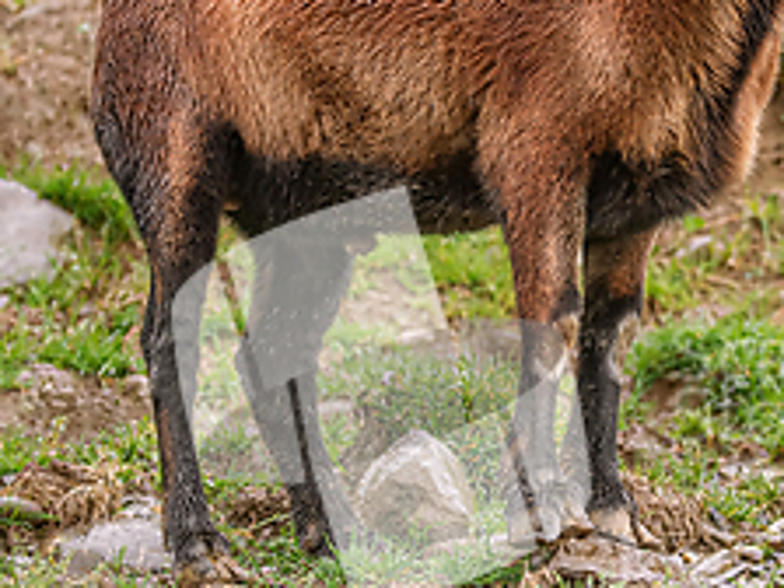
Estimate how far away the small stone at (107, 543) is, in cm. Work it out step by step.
Edges: (58, 550), (164, 546)
Physical size ≈ 38.3 cm
Size in pixels = √((164 − 58)² + (550 − 546)²) = 106 px
Focal length ≈ 3560 px
Distance from the camera = focal length × physical size / size in pixels = 3560 × 38.3 / 106 = 1286.3 cm
